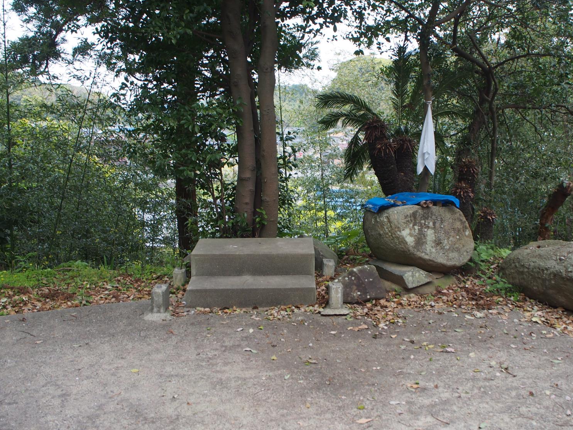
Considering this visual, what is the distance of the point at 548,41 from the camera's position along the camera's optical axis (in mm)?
7742

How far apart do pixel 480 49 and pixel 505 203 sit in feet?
9.78

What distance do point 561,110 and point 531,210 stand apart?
201 centimetres

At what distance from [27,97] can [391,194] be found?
6468 mm

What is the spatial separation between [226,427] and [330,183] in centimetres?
778

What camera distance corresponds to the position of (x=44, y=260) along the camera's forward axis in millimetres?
8405

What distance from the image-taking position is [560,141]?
364 inches

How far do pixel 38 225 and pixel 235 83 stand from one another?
426cm

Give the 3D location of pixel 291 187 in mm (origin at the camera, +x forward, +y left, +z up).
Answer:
(11179, -113, 632)

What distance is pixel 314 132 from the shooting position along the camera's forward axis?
35.3ft

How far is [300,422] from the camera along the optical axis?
9.86ft

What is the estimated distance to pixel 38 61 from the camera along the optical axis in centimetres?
764

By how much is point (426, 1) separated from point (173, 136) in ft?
15.0

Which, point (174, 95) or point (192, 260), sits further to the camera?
point (174, 95)

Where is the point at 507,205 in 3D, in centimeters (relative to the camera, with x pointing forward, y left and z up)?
(951, -434, 18)

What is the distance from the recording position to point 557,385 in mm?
3372

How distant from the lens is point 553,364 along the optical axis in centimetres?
371

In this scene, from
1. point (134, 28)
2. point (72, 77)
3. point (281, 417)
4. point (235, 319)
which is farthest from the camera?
point (72, 77)

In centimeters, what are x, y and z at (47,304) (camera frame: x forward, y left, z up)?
(537, 248, -93)

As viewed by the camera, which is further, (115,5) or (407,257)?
(115,5)

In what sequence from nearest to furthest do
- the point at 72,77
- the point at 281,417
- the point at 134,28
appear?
the point at 281,417 < the point at 134,28 < the point at 72,77

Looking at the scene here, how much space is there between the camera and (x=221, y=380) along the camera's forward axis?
3.58 m

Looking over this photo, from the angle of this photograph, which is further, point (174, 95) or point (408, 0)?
point (408, 0)
